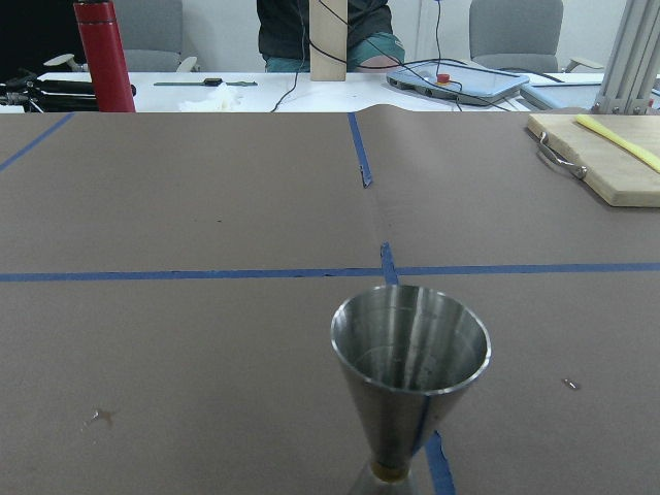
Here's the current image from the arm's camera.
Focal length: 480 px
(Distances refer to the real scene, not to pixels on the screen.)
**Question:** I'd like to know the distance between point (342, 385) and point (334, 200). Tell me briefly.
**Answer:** It's about 9.2 inches.

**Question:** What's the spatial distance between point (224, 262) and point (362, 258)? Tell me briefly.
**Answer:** ~4.4 inches

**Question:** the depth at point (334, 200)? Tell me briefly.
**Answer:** Looks like 18.7 inches.

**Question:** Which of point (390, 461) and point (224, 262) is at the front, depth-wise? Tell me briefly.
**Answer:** point (390, 461)

